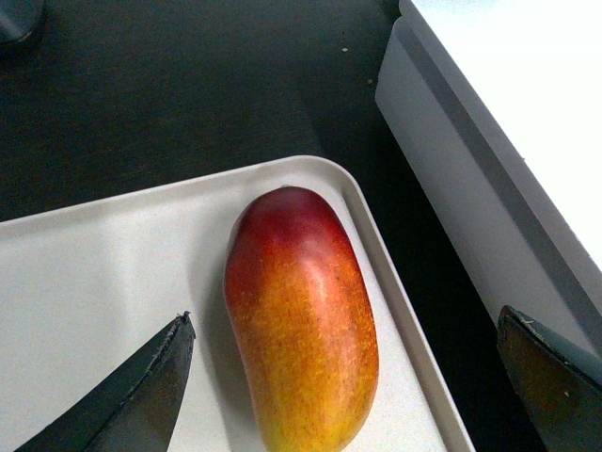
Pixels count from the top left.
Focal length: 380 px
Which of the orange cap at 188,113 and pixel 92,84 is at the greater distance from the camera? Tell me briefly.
This image doesn't seem to have an orange cap in it.
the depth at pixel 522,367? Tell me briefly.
Along the camera's viewing axis, pixel 522,367 is 8.9 centimeters out.
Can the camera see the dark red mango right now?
Yes
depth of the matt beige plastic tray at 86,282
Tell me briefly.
The matt beige plastic tray at 86,282 has a depth from the camera of 20.1 centimeters.
